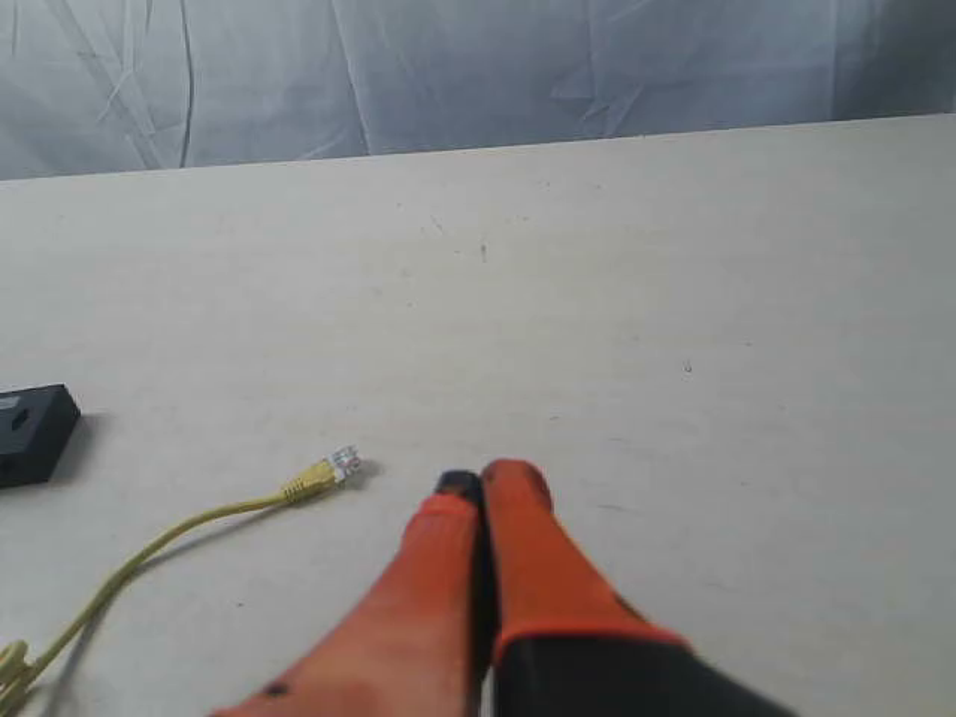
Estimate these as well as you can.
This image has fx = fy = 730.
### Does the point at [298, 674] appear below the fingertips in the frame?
yes

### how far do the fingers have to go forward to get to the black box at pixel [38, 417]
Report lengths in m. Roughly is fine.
0.25

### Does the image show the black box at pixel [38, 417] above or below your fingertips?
above

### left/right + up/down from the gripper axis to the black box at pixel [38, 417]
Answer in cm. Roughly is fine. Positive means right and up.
[-23, -11]

